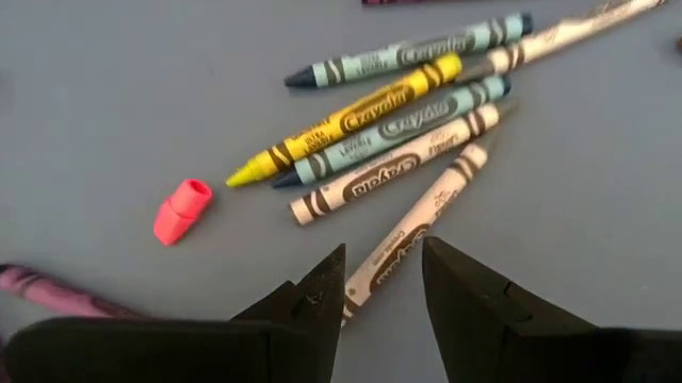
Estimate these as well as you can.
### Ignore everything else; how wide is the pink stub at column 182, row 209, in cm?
1.3 centimetres

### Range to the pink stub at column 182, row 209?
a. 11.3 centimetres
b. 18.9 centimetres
a

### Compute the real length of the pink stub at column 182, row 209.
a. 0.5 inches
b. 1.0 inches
b

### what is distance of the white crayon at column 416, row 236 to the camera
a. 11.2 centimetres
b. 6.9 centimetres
a

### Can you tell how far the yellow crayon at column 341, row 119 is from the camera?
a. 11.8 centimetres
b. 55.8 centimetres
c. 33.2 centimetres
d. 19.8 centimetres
a

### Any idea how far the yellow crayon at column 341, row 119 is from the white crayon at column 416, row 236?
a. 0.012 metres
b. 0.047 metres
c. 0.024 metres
b

